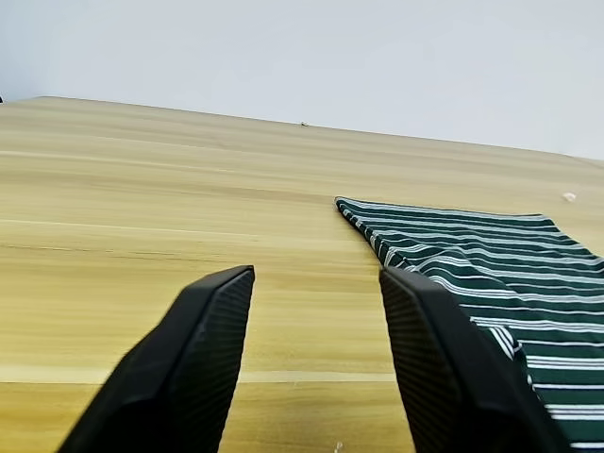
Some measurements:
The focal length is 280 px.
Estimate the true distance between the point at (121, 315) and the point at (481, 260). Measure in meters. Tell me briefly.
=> Measured in 3D, the distance from the point at (121, 315) to the point at (481, 260) is 0.312 m.
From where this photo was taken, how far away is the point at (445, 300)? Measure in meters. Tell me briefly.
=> Seen from the camera, the point at (445, 300) lies at a depth of 0.068 m.
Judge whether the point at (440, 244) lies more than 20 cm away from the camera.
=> yep
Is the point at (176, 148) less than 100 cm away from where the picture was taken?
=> yep
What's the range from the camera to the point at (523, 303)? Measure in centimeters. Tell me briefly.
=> In this image, the depth of the point at (523, 303) is roughly 22.9 cm.
